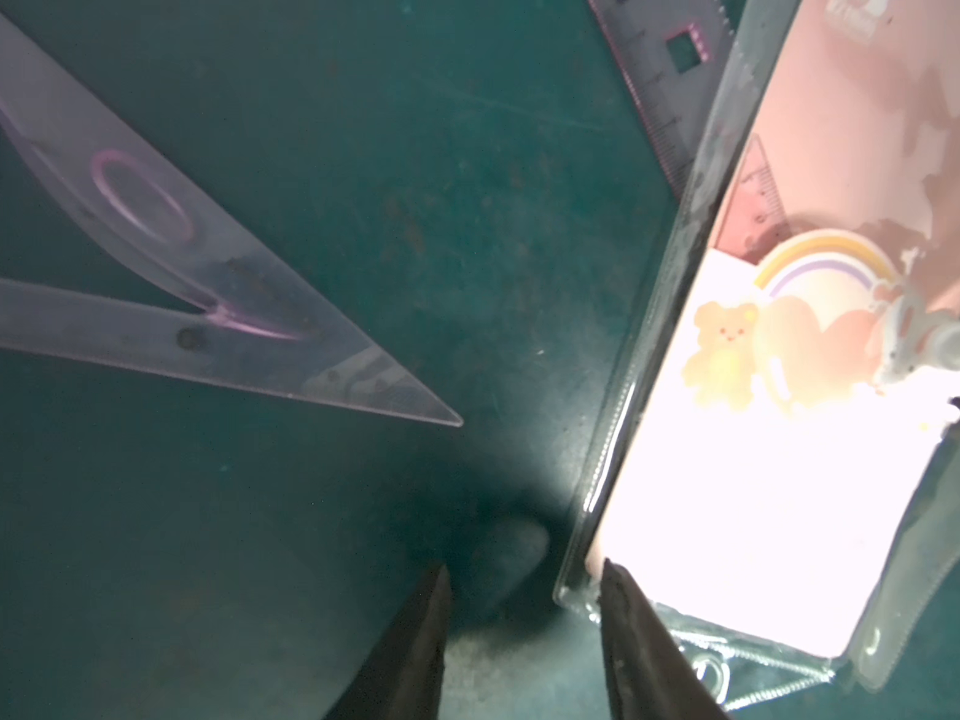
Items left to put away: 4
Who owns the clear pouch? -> I can't tell from the photo who owns it.
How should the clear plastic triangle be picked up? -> Gently by its edges, without bending it.
How far does the arm still need to advance before the fingertips are even with the loose set square at <135, 256>? In centimetres, please. Tell me briefly. -> About 1.9 centimeters along the axis.
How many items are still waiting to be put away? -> 4 items
what sideways move puts the gripper in line with the loose set square at <135, 256>? In centimetres, please. Tell me briefly. -> Maybe 7.8 centimeters left.
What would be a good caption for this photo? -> A gripper reaches over a dark green surface with clear plastic drawing tools and a see-through pouch.
